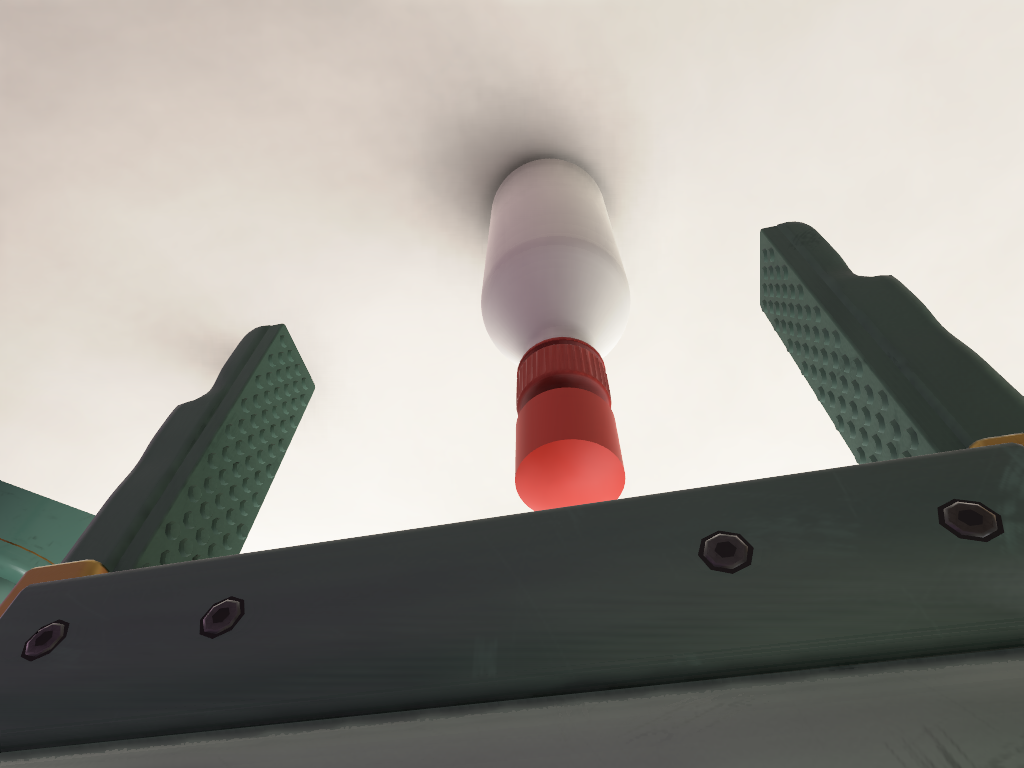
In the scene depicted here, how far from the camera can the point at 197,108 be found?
272mm

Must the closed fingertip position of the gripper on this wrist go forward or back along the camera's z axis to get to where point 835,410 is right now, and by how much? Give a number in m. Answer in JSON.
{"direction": "back", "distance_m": 0.040}

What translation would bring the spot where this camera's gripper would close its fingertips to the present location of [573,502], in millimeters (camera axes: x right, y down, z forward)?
(13, 44, -3)

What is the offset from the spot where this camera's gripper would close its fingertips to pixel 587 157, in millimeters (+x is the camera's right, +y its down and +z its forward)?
(32, -83, 129)

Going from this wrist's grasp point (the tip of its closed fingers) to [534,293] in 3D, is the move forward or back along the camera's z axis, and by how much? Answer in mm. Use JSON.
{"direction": "forward", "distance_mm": 45}

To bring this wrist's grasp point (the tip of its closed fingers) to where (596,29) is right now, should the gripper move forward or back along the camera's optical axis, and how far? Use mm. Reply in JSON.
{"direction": "forward", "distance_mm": 100}

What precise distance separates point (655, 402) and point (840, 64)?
0.179 metres

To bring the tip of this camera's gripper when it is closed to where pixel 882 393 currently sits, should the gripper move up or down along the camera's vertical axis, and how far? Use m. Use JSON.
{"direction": "down", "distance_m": 0.018}

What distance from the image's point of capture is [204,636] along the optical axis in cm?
6.4

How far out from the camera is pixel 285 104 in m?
0.270

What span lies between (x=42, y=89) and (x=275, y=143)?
0.316ft

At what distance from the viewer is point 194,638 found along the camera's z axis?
6.4cm

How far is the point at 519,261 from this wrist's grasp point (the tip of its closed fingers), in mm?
57

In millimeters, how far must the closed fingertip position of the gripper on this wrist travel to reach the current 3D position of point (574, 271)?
54

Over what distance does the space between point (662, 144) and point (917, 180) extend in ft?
0.382

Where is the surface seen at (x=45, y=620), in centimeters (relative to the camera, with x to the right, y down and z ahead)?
(-5.2, 2.6, 7.1)

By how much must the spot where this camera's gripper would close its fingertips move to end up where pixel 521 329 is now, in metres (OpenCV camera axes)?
(0.001, 0.000, 0.045)

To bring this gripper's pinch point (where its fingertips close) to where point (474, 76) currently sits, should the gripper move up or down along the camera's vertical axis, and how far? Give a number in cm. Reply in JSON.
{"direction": "up", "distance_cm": 11.0}

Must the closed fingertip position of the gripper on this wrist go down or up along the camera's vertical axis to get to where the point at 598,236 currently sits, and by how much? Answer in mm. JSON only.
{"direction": "up", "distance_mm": 34}

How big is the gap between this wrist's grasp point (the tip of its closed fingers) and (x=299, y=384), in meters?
0.056
